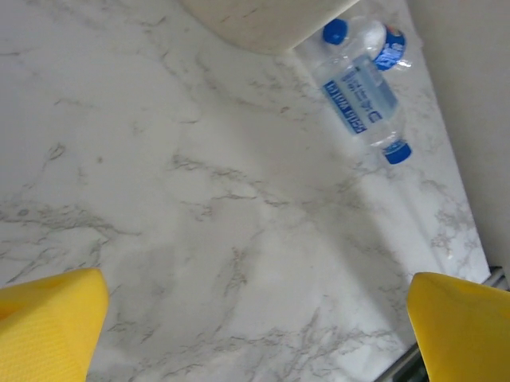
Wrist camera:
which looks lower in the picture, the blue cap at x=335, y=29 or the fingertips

the fingertips

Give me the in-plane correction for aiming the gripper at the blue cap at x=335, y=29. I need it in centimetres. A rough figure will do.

10 to the right / 6 up

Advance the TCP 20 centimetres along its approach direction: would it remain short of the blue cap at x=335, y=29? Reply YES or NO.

YES

